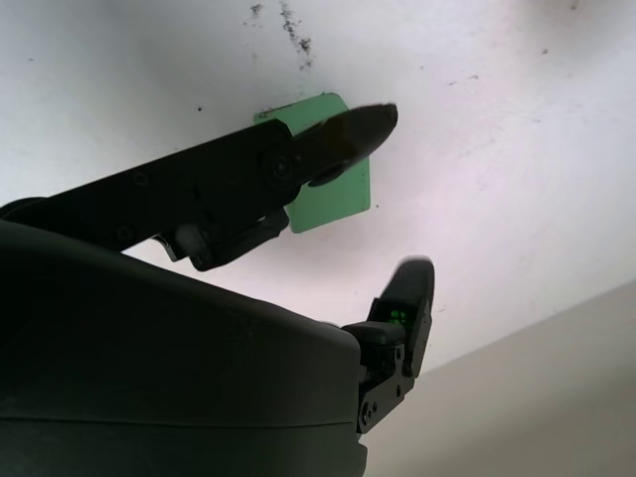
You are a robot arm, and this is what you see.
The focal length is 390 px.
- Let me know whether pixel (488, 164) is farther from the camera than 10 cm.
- Yes
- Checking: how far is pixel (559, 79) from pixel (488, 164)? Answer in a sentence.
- Pixel (488, 164) lies at a distance from pixel (559, 79) of about 7.4 cm.
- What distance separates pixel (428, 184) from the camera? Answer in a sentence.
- The estimated depth of pixel (428, 184) from the camera is 30.5 cm.
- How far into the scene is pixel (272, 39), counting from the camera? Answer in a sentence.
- The distance between the camera and pixel (272, 39) comes out to 18.8 cm.
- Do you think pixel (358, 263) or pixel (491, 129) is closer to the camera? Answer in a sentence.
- Looking at pixel (358, 263) and pixel (491, 129), the camera sits closer to pixel (491, 129).
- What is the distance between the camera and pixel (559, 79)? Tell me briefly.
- In camera coordinates, pixel (559, 79) has a depth of 26.9 cm.
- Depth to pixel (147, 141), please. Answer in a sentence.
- The estimated depth of pixel (147, 141) from the camera is 20.5 cm.
